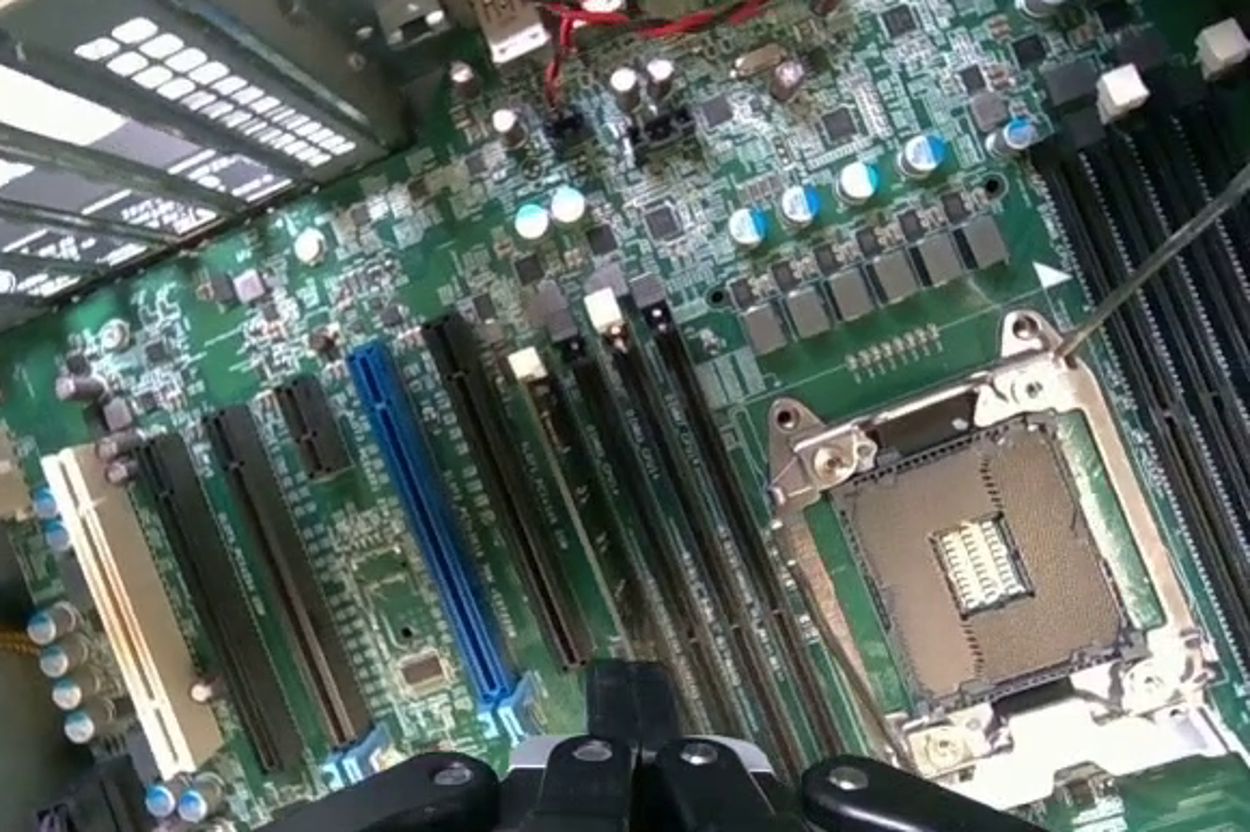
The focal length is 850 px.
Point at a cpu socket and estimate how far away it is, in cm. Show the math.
Pixel: (981, 552)
Endpoints: (914, 397), (1071, 779)
Size in pixels = sqrt((1071 - 914)^2 + (779 - 397)^2) = 413 px
Physical size: about 9.2 cm
Distance = focal length * physical size / size in pixels = 850 * 9.2 / 413 = 18.9 cm
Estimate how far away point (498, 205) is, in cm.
20.9
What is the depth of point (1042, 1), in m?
0.18
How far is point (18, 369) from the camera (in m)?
0.23
